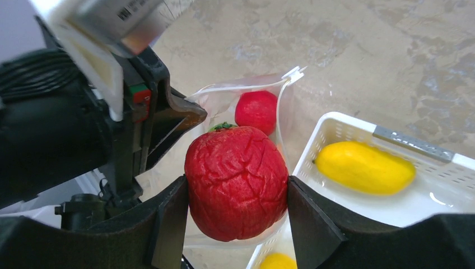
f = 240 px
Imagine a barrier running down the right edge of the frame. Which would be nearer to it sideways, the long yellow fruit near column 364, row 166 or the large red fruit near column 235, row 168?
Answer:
The long yellow fruit
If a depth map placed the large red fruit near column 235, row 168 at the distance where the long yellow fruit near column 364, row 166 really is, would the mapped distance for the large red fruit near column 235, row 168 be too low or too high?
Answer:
Too high
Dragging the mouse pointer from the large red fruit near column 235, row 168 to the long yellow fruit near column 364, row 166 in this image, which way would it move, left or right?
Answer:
Right
